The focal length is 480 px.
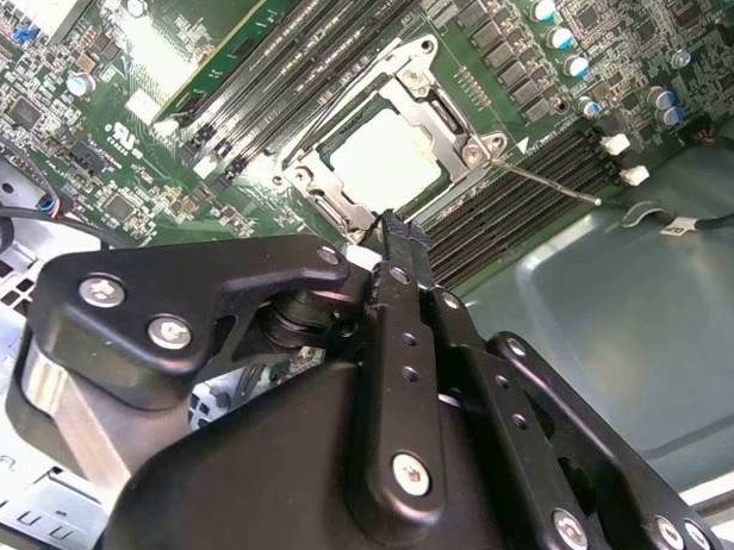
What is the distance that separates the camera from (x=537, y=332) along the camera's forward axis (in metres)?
0.22

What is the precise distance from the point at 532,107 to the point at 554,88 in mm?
14

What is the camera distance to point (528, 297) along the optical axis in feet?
0.79

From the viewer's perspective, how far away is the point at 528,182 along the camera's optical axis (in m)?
0.23

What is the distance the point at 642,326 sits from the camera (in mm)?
188

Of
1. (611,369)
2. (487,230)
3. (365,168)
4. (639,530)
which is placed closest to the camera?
(639,530)

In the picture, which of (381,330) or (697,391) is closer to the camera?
(381,330)

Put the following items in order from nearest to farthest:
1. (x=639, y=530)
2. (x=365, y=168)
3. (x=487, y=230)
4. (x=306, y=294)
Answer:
(x=639, y=530) → (x=306, y=294) → (x=365, y=168) → (x=487, y=230)

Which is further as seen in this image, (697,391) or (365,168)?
(365,168)

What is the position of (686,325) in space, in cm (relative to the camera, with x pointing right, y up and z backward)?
(11.9, -1.9, -17.6)

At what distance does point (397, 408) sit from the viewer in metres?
0.07

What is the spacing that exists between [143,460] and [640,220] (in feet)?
0.77

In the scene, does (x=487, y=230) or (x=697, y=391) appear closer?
(x=697, y=391)

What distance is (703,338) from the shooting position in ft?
0.55

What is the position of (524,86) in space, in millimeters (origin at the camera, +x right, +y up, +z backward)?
(70, 84, -208)

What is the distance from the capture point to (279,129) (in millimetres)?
220

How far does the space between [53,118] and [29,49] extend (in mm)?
30

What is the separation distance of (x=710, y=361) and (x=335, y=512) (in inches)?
6.18

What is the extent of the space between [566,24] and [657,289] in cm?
11.8

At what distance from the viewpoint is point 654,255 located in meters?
0.21

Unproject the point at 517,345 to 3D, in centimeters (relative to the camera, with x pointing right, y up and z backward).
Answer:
(3.6, -1.7, -11.4)

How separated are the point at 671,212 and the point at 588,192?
0.04 metres

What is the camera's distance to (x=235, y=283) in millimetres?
88
